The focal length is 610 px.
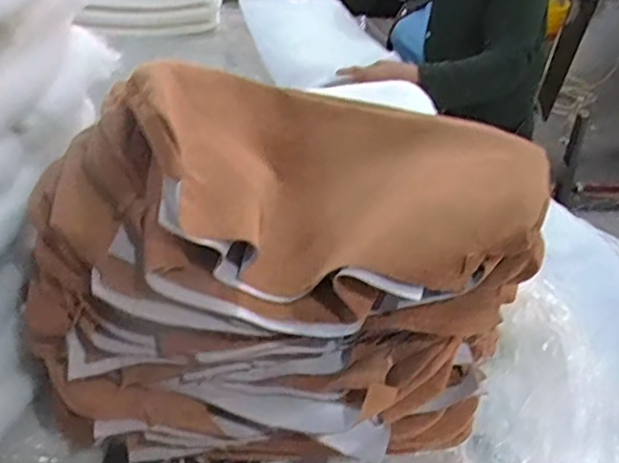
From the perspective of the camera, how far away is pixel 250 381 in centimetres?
57.2

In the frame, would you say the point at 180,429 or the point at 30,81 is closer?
the point at 180,429

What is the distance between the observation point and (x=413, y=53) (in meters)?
1.555

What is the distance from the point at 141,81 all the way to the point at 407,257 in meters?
0.279

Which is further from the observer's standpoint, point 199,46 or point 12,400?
point 199,46

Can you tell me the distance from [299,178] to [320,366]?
19.0cm

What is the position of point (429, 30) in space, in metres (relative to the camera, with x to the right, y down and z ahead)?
(0.292, -0.490, 1.477)

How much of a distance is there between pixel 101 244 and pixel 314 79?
821mm

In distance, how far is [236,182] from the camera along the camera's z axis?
556 millimetres

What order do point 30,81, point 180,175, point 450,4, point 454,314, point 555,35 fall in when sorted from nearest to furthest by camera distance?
1. point 180,175
2. point 454,314
3. point 30,81
4. point 450,4
5. point 555,35

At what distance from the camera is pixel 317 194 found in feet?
1.995

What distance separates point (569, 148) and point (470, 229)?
1481mm

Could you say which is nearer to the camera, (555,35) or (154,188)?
(154,188)

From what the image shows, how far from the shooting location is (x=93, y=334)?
521 millimetres

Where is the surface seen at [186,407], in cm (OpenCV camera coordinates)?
(-11.2, 16.0, 55.1)

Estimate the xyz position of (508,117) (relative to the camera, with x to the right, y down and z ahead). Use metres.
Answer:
(0.448, -0.257, 1.369)

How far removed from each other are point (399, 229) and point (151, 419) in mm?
278

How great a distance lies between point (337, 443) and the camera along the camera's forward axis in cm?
57.0

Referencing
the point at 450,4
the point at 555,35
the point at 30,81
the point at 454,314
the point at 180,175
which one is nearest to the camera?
the point at 180,175

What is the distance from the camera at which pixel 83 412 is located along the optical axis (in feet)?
1.775

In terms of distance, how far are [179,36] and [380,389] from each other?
122.6cm

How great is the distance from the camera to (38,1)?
0.617m

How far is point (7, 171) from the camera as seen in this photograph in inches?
24.15
